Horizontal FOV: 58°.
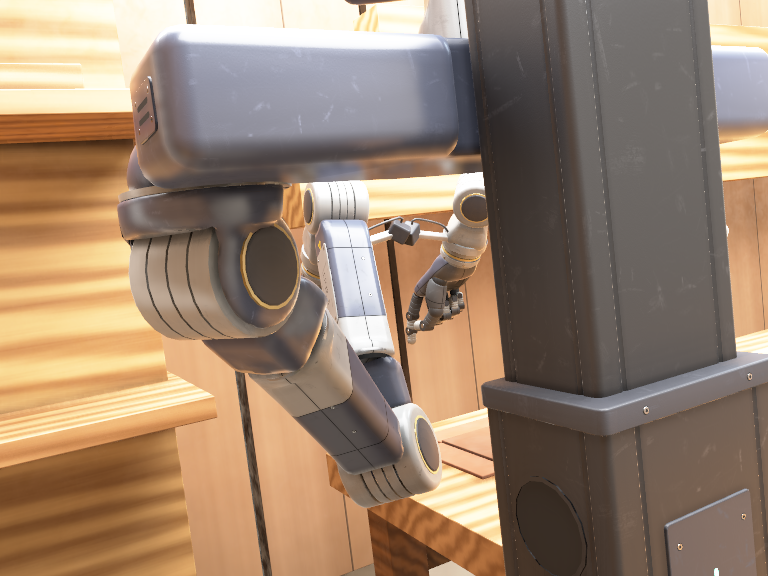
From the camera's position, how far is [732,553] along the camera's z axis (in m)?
0.439

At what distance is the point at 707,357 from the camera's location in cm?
45.2

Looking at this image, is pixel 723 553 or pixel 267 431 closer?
pixel 723 553

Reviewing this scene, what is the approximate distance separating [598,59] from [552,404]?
20.3cm

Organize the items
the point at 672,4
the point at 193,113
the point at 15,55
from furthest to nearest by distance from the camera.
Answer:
the point at 15,55
the point at 672,4
the point at 193,113

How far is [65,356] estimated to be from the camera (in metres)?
1.006

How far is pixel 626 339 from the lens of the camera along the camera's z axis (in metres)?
0.416

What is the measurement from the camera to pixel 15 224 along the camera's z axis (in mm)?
973

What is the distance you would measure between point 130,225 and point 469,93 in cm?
25.4

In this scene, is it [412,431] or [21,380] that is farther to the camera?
[21,380]

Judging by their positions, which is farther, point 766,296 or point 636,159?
point 766,296

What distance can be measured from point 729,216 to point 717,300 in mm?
2151

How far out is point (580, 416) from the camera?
0.398 metres

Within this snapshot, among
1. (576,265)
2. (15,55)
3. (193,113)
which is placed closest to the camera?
(193,113)

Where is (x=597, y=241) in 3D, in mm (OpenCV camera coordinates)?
(123, -27, 403)

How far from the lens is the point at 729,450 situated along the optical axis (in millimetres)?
440

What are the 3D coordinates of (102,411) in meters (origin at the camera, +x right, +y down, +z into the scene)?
(-0.364, 0.160, 0.905)

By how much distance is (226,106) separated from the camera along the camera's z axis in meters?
0.379

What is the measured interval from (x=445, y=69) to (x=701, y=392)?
0.255m

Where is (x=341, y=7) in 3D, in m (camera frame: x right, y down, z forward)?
(-0.101, -0.665, 1.658)

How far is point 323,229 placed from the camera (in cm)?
79.6

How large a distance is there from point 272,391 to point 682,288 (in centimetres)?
33.7

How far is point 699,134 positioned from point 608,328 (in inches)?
5.72
